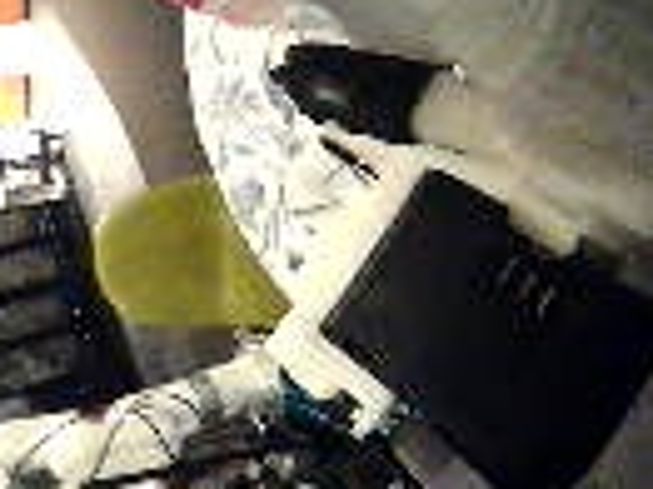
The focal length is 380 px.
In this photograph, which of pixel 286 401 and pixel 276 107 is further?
pixel 286 401

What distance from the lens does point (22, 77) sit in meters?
3.675

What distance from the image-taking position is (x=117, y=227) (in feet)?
3.198

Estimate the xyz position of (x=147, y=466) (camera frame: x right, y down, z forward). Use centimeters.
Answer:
(-24.2, 31.7, 43.6)

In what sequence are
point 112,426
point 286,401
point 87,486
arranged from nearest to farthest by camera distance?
1. point 87,486
2. point 112,426
3. point 286,401

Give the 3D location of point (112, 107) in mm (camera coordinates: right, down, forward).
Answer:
(-1590, -1184, 2679)

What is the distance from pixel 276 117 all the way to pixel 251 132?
0.188 ft

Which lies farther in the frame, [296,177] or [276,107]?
[276,107]

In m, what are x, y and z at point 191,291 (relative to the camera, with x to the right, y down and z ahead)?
(-0.412, 0.140, 1.127)

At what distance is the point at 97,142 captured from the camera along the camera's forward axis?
3.011m

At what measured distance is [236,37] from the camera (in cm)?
53.4

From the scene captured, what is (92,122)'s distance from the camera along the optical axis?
300.1cm

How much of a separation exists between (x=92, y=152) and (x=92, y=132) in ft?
0.640

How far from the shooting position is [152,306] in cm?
104.8

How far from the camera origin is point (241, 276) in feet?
3.872

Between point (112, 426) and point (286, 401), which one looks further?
point (286, 401)

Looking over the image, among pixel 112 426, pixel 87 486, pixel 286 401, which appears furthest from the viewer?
pixel 286 401

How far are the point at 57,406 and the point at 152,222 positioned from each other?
310.6cm

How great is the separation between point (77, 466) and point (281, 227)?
1.442 ft

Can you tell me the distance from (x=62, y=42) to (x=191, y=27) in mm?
4048

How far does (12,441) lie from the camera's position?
14.07 inches

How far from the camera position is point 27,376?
265.4cm

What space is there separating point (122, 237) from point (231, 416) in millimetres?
644
